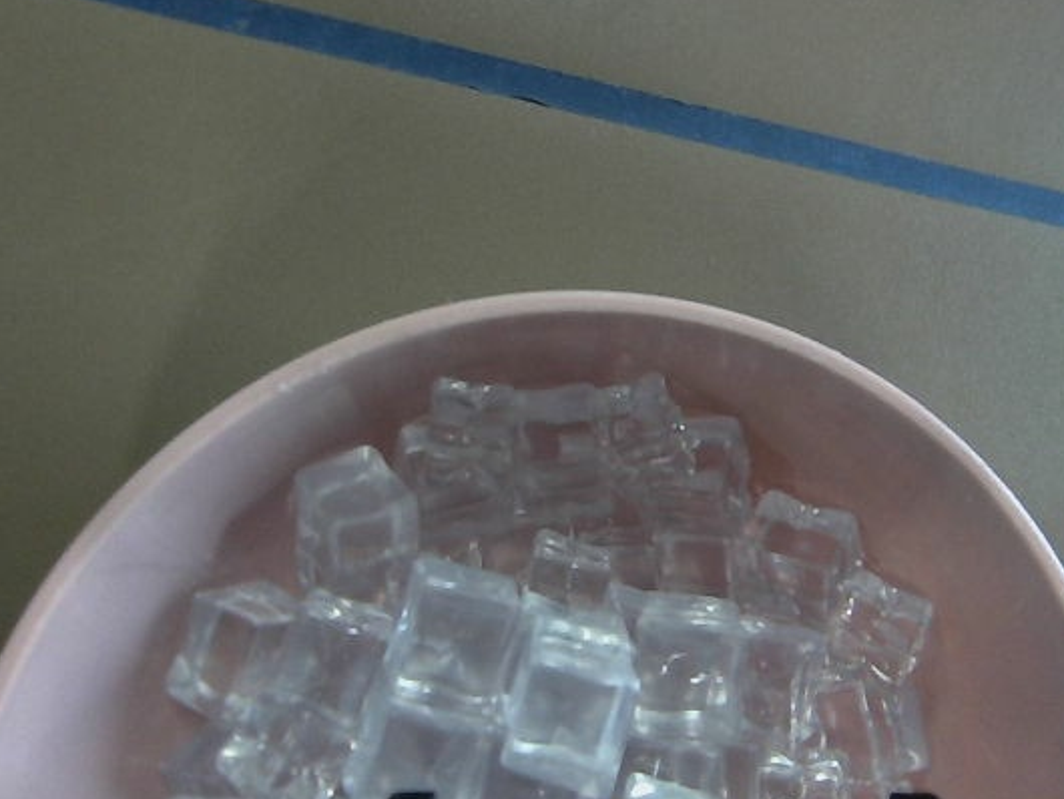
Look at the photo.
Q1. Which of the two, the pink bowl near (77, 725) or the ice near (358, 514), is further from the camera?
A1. The ice is farther.

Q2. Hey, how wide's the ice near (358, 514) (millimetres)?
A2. About 26mm.

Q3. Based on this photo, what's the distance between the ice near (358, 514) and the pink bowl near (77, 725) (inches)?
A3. 2.5in

